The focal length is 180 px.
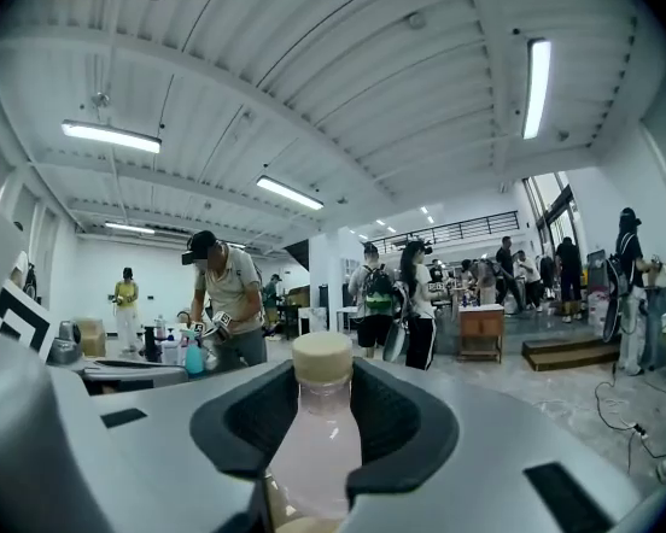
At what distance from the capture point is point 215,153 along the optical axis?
1809mm

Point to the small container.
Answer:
(316, 435)

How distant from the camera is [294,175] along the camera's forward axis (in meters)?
2.502

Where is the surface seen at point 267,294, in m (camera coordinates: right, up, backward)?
(-1.563, -0.675, -4.135)

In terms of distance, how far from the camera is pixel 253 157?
2013 millimetres

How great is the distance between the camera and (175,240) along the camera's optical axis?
12.823 feet

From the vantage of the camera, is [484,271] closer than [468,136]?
No

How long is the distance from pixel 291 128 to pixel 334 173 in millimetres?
1115

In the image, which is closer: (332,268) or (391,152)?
(391,152)

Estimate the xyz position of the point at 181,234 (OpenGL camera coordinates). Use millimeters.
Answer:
(-3998, 862, -3923)

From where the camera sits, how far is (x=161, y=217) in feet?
9.661

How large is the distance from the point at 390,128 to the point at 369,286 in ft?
5.861

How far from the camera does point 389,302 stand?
186.4 centimetres

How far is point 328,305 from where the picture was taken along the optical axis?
4.100m

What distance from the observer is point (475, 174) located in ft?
7.634

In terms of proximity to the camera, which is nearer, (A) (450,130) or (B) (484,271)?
(A) (450,130)

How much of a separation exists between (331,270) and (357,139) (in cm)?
264.6

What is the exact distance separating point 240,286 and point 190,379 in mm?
680
